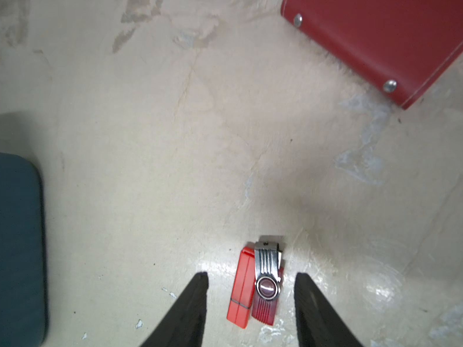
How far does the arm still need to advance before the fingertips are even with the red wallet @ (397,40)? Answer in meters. 0.07 meters
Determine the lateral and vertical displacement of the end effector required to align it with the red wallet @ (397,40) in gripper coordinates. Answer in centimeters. 8 centimeters right / 10 centimeters up
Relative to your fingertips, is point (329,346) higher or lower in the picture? lower
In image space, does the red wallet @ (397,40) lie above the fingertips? yes
